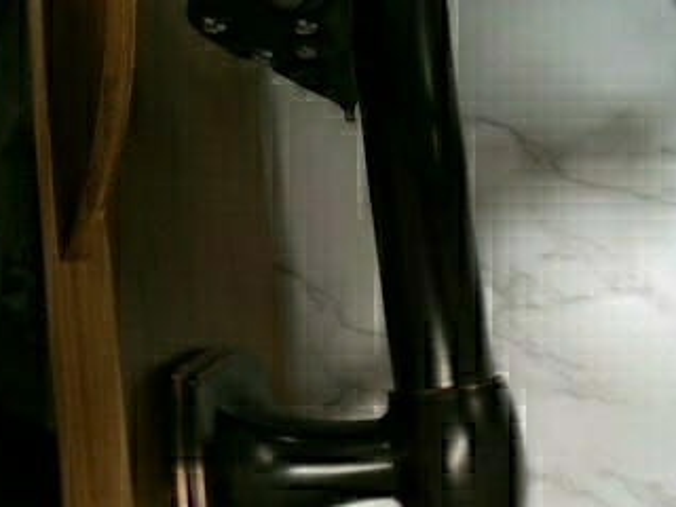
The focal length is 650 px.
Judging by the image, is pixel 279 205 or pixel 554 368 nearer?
pixel 554 368

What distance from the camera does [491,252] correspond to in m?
0.210

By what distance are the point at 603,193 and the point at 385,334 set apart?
0.084 meters

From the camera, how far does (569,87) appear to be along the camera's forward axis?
0.684ft

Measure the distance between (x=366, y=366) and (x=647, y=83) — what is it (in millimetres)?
130

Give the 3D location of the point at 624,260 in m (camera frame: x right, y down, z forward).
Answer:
(0.091, 0.002, 0.202)

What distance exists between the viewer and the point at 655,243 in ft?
0.656

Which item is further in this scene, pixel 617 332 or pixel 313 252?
pixel 313 252

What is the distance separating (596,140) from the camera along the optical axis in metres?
0.206

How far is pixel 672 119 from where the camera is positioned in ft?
0.660

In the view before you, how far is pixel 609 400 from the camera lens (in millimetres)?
200

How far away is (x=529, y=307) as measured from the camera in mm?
207

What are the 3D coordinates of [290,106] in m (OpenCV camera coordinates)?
(-0.016, -0.051, 0.227)

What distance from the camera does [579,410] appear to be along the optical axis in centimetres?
20.1

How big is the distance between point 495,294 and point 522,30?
8.8cm

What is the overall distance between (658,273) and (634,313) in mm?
15

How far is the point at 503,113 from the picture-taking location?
212 millimetres

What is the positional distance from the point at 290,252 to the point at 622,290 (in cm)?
10.9

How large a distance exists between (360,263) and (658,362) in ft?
0.327

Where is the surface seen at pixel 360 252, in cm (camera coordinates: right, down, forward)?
(0.7, 0.0, 21.8)

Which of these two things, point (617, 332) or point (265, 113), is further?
point (265, 113)
